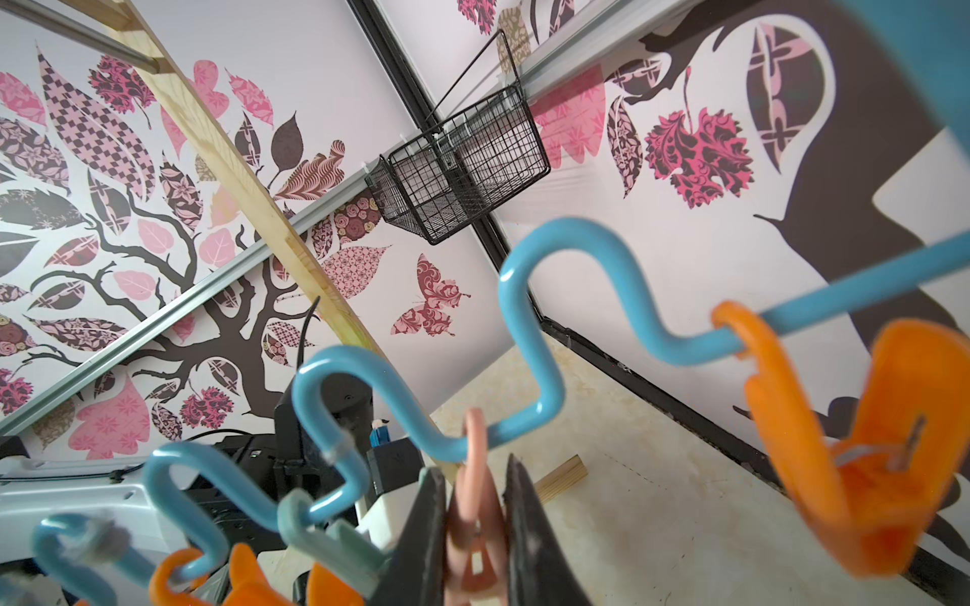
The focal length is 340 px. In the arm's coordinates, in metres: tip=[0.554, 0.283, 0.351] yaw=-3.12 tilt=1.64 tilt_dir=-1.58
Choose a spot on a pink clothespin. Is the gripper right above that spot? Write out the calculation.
Pink clothespin: pixel (474, 525)
Spot straight below the gripper: below the image
Error right in the image ≈ 0.007 m
Error up in the image ≈ -0.021 m, after correcting for the viewing angle (in raw pixels, the point is above the landing spot)
Image right, in the arm's axes = (cos(yaw), sin(yaw)) = (cos(-3.12), sin(-3.12)) = (-1.000, -0.022)
Image up, in the arm's axes = (-sin(yaw), cos(yaw)) = (0.022, -1.000)
Move = error right × image right + error up × image up = 0.007 × (-1.000, -0.022) + (-0.021) × (0.022, -1.000) = (-0.007, 0.021) m
New position = tip + move = (0.554, 0.283) + (-0.007, 0.021) = (0.547, 0.304) m
Length of the move = √((-0.007)² + 0.021²) = 0.022 m
Lined up (within 0.02 m)? 0.022 ≥ 0.02, so no
